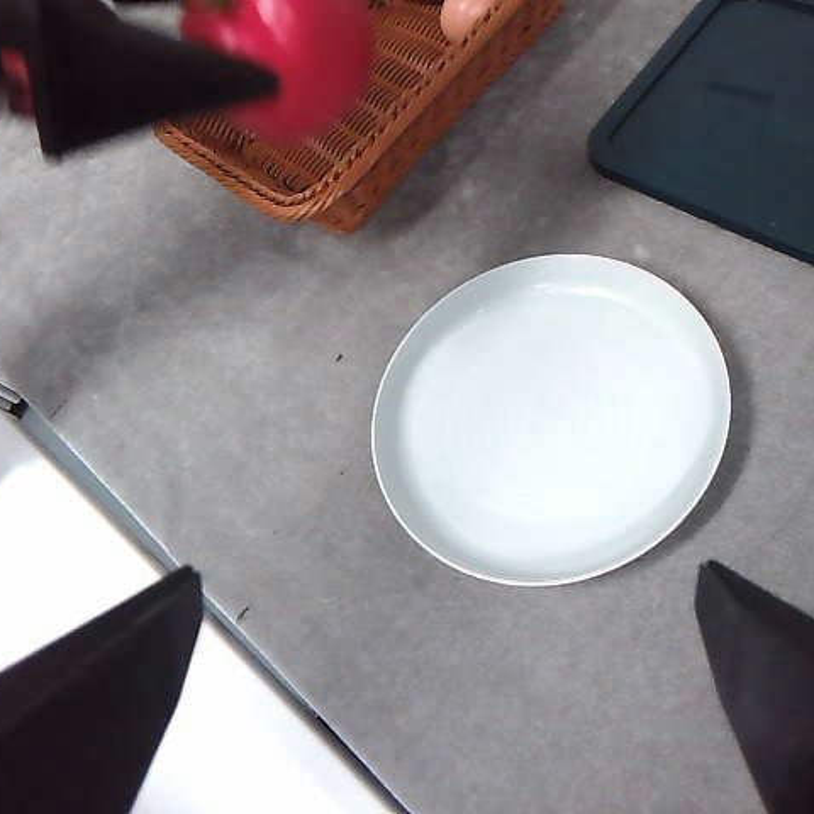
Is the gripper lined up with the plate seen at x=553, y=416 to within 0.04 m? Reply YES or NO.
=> NO
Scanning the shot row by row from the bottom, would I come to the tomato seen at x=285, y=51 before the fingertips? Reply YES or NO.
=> NO.
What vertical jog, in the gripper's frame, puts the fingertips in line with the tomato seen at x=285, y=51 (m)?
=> It's 0.092 m up in the gripper's frame.
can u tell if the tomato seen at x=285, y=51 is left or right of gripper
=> left
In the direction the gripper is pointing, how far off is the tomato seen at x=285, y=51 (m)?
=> 0.216 m from the fingertips.
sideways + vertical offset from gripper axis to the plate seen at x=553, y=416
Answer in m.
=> It's 0.055 m right and 0.079 m down.
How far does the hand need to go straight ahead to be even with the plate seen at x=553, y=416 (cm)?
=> About 26.9 cm along the axis.
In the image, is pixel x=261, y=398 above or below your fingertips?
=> In the image, pixel x=261, y=398 is above the fingertips.
